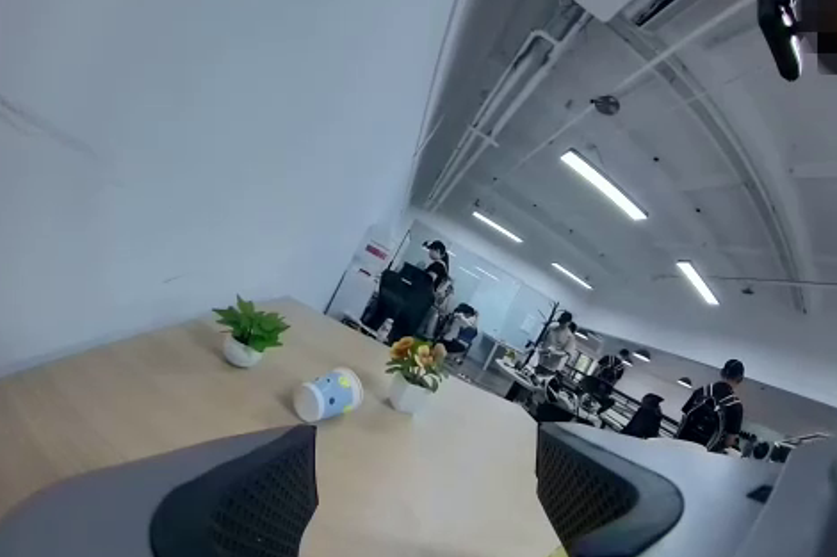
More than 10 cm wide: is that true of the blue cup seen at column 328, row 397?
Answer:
nope
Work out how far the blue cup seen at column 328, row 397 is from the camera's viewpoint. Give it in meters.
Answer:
0.341 m
